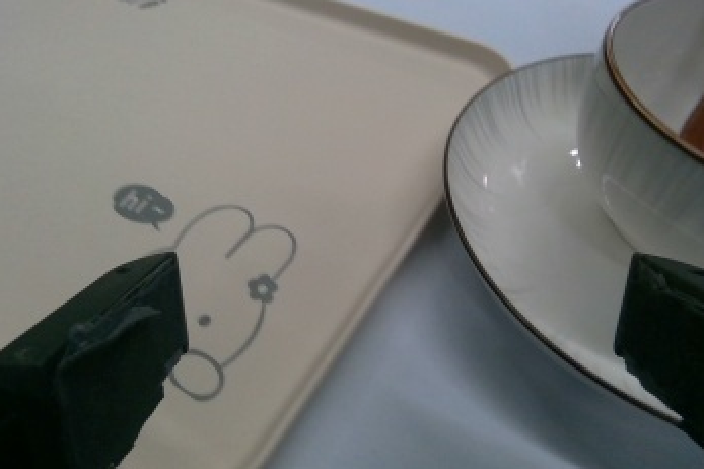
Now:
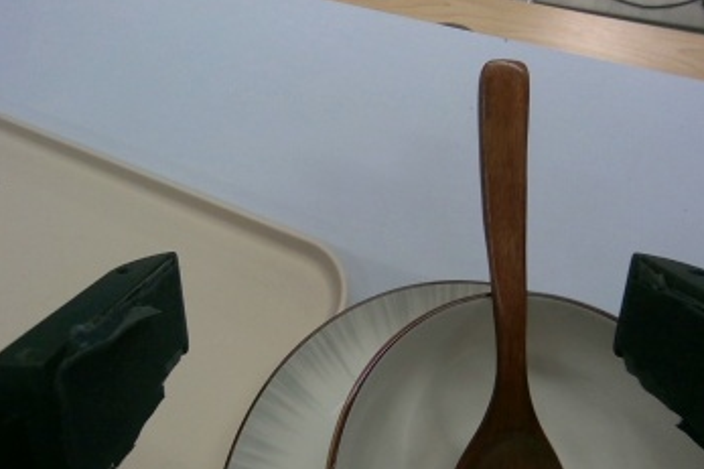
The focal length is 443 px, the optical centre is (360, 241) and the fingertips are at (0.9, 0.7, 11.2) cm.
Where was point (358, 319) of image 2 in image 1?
[538, 76]
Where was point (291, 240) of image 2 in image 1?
[450, 45]
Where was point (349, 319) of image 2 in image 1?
[528, 77]
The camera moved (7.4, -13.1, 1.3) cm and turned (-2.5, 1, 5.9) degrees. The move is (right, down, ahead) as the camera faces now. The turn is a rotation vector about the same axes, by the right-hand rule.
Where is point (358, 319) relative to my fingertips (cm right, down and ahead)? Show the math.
In image 1: (538, 76)
Lens distortion: small
Corrected for the turn = (538, 76) rotated by (2.5, -1, -5.9) degrees = (513, 37)
Parallax in y = 37 - 319 = -282 px
Pixels from centre = 37 - 241 = -204 px
Depth = (focal length * move down - pixels from centre * move ahead) / parallax = (443 * (-13.1) - (-204) * 1.3) / (-282) = (-5803.3 - (-265.2)) / (-282) = -5538.1 / (-282) = 19.6 cm
Right of the camera = (x - centre x) * depth / focal length = (358 - 360) * 19.6 / 443 = -0.1 cm
Down from the camera = (y - centre y) * depth / focal length = (319 - 241) * 19.6 / 443 = 3.5 cm
From the fingertips = (right, down, depth) - fingertips = (-0.1, 3.5, 19.6) - (0.9, 0.7, 11.2) = (-1.0, 2.8, 8.4) cm
If I closed now, would that point be between the fingertips? no
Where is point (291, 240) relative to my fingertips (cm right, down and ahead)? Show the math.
In image 1: (450, 45)
Lens distortion: small
Corrected for the turn = (450, 45) rotated by (2.5, -1, -5.9) degrees = (422, 14)
Parallax in y = 14 - 240 = -226 px
Pixels from centre = 14 - 241 = -227 px
Depth = (focal length * move down - pixels from centre * move ahead) / parallax = (443 * (-13.1) - (-227) * 1.3) / (-226) = (-5803.3 - (-295.1)) / (-226) = -5508.2 / (-226) = 24.4 cm
Right of the camera = (x - centre x) * depth / focal length = (291 - 360) * 24.4 / 443 = -3.8 cm
Down from the camera = (y - centre y) * depth / focal length = (240 - 241) * 24.4 / 443 = -0.1 cm
From the fingertips = (right, down, depth) - fingertips = (-3.8, -0.1, 24.4) - (0.9, 0.7, 11.2) = (-4.7, -0.8, 13.2) cm
If I closed now, would that point be between the fingertips? no
